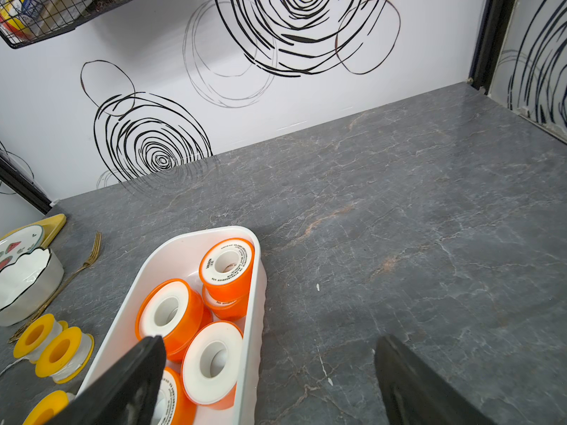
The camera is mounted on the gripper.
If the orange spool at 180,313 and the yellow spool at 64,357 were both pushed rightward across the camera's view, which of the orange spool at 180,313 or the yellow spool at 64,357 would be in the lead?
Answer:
the orange spool
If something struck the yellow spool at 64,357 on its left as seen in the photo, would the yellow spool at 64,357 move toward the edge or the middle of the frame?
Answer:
the middle
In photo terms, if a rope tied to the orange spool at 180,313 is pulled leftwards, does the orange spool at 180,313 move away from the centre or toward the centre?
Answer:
away from the centre
